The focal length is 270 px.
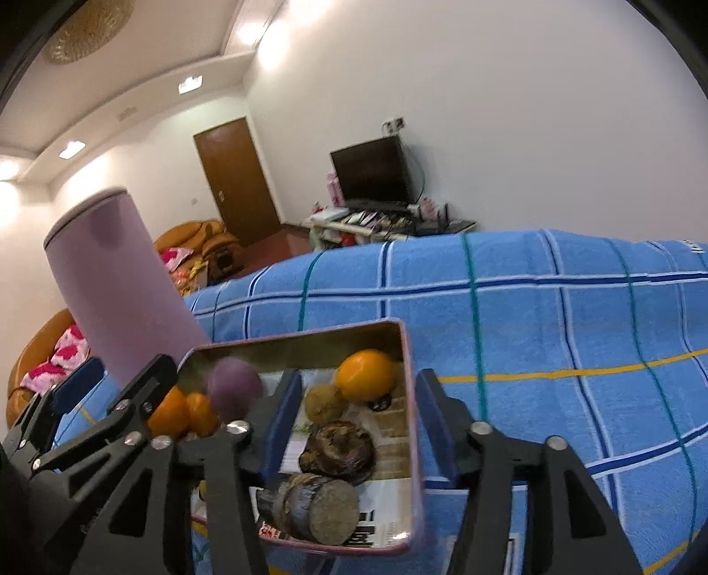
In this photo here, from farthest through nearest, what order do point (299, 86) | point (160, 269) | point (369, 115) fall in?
point (299, 86) → point (369, 115) → point (160, 269)

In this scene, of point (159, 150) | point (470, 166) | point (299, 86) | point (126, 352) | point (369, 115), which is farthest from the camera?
point (159, 150)

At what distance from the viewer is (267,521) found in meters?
0.10

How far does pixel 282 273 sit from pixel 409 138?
1555 millimetres

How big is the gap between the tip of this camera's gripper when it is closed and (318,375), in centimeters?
10.3

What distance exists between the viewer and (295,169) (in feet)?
9.69

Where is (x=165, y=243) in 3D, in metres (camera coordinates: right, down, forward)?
(-2.514, -0.806, 2.858)

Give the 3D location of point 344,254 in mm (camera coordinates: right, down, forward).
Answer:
(-13, -52, 279)

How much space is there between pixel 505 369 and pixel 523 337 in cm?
3.3

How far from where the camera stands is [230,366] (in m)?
0.18

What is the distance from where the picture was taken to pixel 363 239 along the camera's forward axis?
1.81 m

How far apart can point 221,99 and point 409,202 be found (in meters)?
3.84

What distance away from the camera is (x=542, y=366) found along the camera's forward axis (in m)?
0.17

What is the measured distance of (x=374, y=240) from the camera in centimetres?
161.2

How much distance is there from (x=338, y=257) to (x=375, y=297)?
67mm

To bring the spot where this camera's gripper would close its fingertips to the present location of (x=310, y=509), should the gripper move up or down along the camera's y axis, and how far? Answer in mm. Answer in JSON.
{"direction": "down", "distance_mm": 54}

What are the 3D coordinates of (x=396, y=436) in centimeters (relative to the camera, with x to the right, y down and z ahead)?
(2.5, 8.5, 16.0)

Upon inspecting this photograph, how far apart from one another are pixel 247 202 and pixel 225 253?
137.3cm

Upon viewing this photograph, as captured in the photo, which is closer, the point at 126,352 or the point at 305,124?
the point at 126,352

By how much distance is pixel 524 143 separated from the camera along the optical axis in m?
0.88

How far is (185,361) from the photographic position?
0.21 metres

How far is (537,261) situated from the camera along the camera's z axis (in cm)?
19.4

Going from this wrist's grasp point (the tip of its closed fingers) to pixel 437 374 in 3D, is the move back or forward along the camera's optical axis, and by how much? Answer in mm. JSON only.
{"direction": "forward", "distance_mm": 65}

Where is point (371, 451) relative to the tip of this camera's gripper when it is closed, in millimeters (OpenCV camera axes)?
(7, 47, 10)

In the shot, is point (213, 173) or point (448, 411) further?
point (213, 173)

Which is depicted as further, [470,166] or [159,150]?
[159,150]
